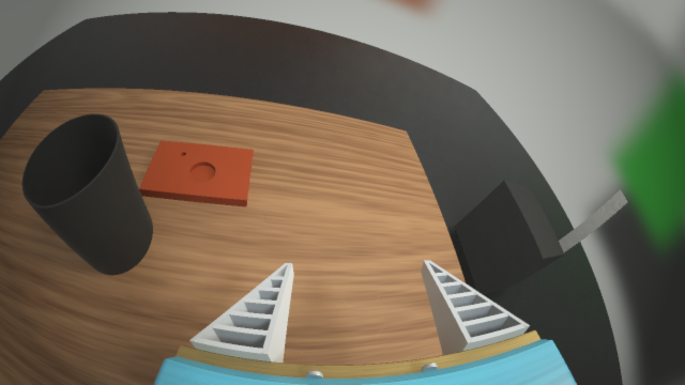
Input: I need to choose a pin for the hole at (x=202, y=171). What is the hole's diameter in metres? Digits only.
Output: 0.03
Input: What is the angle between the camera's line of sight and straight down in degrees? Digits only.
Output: 44
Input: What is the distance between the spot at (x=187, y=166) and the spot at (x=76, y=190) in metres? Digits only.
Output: 0.14
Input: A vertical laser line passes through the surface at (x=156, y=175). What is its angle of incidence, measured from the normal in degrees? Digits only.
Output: 0
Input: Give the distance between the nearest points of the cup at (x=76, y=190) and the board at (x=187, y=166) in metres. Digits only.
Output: 0.01
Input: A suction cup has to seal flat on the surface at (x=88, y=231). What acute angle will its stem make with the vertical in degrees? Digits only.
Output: 89
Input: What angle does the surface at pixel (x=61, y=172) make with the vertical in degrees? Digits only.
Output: 1
